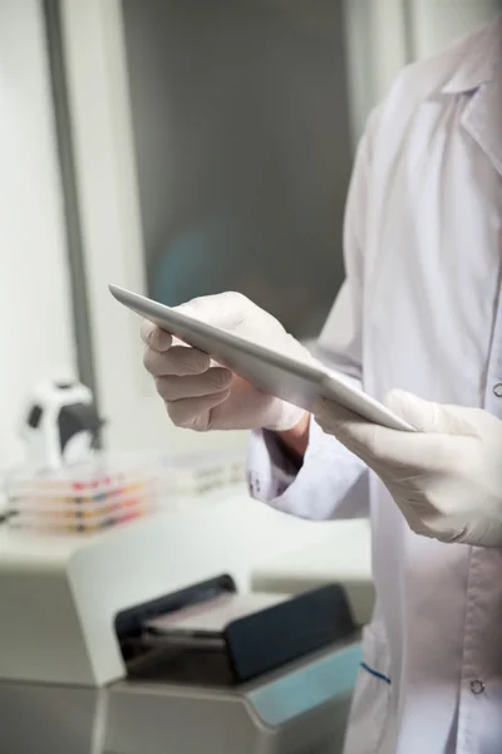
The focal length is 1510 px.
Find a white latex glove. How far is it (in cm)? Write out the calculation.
Location: (213, 382)
Edge pixels: (142, 332), (304, 411)
Apparent size = sqrt((304 - 142)^2 + (411 - 332)^2) = 180 px
Real size: about 12.5 cm
Distance from the camera = focal length * real size / apparent size = 1510 * 12.5 / 180 = 104.9 cm
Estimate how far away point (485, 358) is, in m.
1.025
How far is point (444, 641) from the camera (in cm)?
101.6
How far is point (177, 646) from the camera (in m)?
1.255
